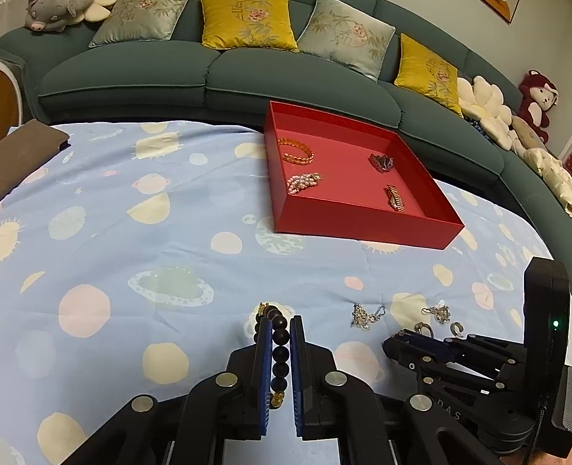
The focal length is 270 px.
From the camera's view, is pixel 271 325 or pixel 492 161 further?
pixel 492 161

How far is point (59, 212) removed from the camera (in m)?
0.219

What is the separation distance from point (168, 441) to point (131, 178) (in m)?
0.292

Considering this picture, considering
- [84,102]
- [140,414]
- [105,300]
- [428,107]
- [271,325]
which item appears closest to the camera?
[140,414]

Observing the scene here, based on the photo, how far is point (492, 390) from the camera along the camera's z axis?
0.368ft

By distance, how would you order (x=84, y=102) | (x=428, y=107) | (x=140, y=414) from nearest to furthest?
(x=140, y=414), (x=84, y=102), (x=428, y=107)

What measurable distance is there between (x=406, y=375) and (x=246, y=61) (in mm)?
989

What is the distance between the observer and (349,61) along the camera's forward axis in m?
1.062

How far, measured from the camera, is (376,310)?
23.8cm

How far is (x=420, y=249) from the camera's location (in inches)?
12.43

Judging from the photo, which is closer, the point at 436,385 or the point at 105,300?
the point at 436,385

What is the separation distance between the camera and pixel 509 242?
425mm

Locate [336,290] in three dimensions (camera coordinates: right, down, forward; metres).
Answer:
(0.047, 0.053, 0.243)

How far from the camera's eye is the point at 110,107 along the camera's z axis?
2.492 ft

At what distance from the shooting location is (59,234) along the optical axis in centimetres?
20.2

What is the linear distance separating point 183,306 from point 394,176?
38.5 cm

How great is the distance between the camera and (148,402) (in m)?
0.058

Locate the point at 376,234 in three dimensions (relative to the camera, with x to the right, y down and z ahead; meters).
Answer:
(0.100, 0.001, 0.292)

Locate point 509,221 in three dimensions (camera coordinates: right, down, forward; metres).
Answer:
(0.545, -0.044, 0.501)

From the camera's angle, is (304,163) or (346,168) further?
(346,168)

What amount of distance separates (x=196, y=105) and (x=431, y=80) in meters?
1.120

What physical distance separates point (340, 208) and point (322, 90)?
0.739 metres
